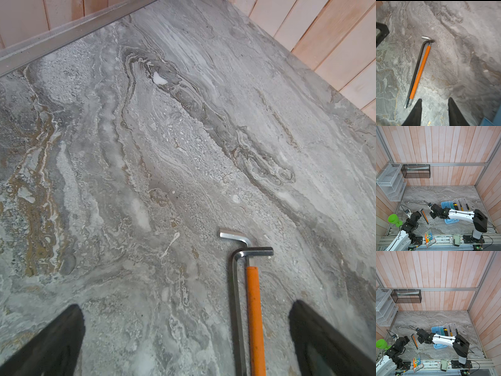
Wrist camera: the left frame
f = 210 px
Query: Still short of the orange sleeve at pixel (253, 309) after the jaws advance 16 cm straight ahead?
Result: No.
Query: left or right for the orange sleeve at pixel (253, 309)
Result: right
